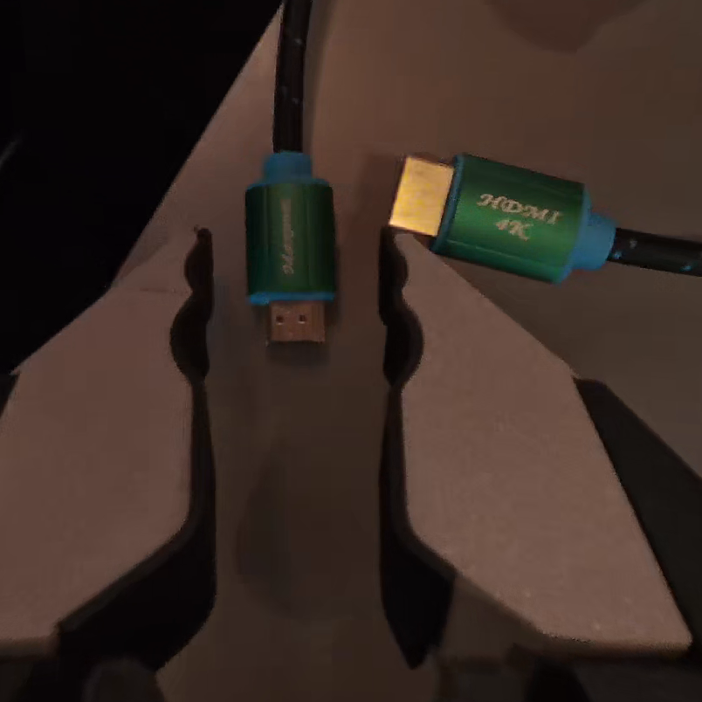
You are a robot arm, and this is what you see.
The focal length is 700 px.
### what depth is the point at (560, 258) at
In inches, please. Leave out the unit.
5.4

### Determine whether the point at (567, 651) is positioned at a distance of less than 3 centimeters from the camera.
no

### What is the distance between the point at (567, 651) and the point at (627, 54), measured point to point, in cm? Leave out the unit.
14.7

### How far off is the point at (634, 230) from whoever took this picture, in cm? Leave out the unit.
15.9

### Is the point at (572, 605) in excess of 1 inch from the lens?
yes

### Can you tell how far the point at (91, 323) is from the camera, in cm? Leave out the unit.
10.1

